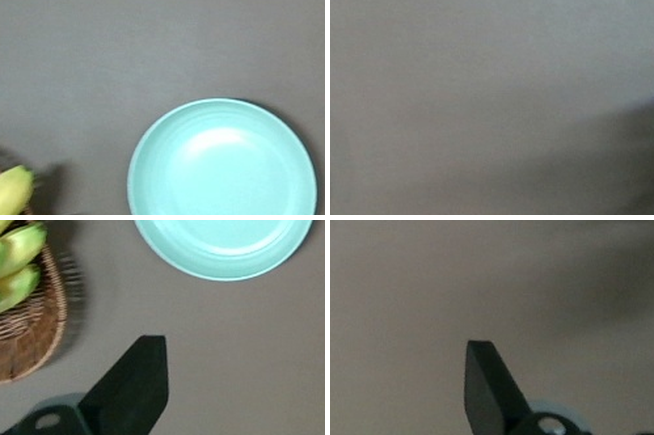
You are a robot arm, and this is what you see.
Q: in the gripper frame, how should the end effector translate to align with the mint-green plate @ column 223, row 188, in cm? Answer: left by 12.8; up by 1.6
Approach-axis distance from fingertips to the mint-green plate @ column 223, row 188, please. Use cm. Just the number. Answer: 39.5
